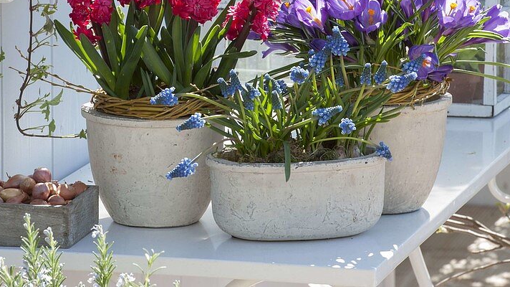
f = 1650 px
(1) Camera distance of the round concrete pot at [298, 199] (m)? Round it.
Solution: 2.3 m
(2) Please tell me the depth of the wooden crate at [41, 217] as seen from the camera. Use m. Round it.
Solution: 2.3 m
